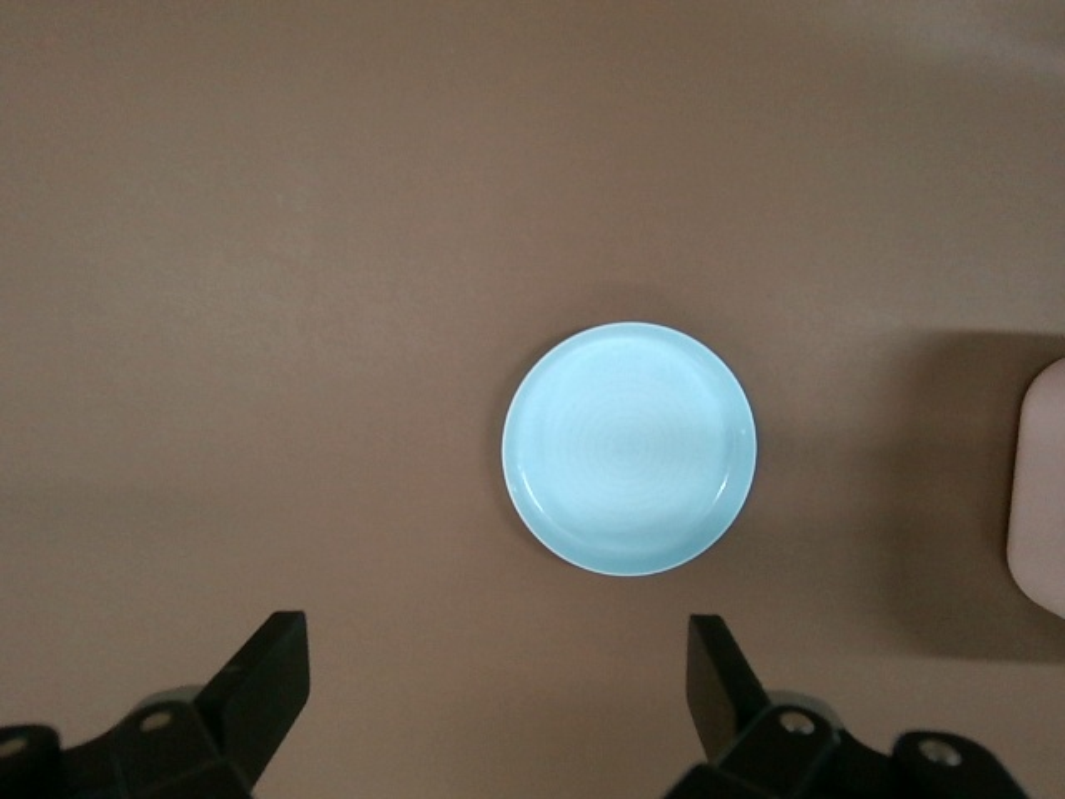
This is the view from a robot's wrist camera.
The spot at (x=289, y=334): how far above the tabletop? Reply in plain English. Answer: Its height is 0.0 centimetres.
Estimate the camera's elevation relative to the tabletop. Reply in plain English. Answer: It's 48.5 centimetres up.
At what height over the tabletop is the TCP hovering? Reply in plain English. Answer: The drop is 32.4 centimetres.
